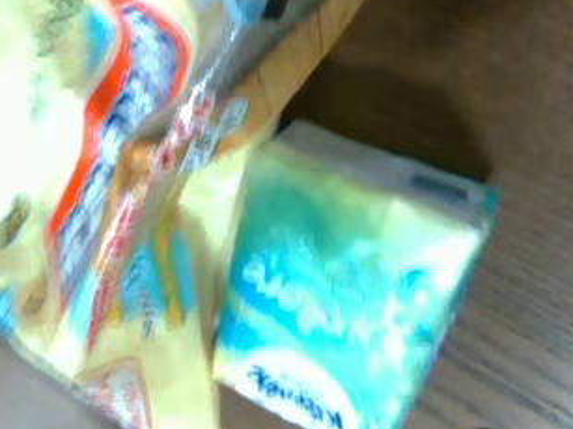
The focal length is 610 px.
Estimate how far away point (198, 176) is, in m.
0.14
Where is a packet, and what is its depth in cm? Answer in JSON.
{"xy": [364, 226], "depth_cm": 13.0}
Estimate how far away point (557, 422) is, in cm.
15.4
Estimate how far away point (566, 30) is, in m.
0.12
